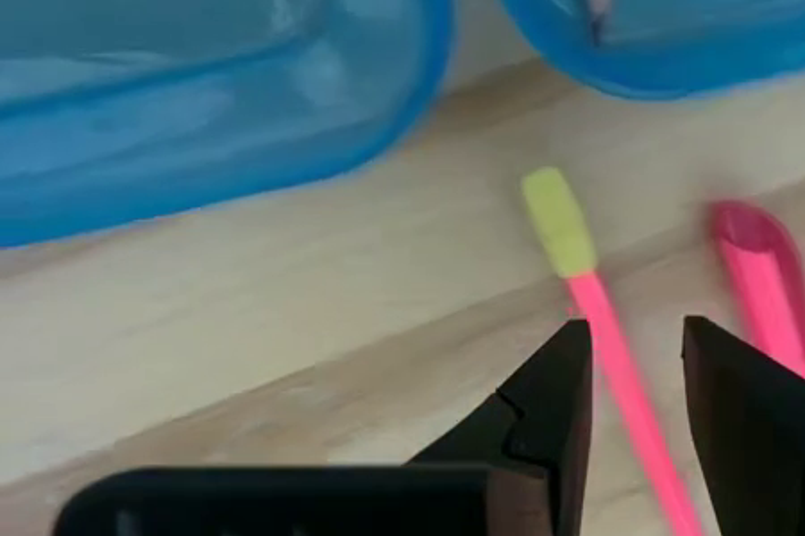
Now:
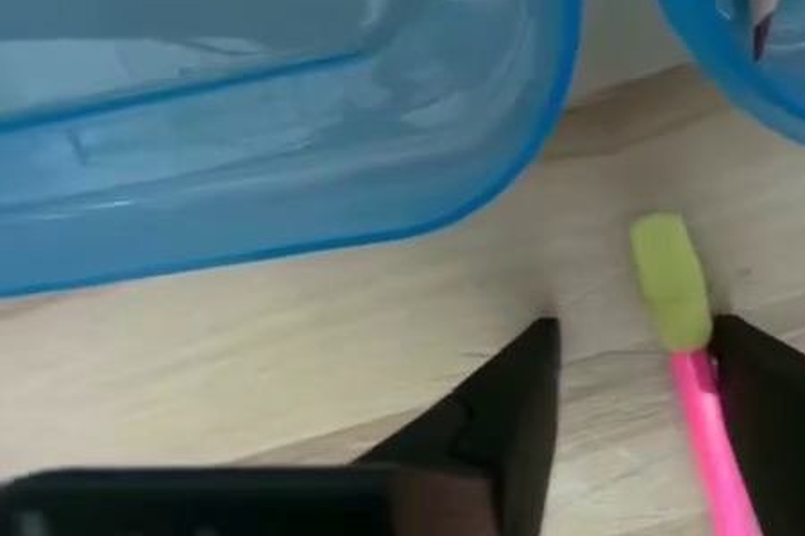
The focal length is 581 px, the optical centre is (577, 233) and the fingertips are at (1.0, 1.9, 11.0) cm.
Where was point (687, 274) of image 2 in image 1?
[571, 212]
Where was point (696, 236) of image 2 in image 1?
[572, 184]
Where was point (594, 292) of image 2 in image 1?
[495, 238]
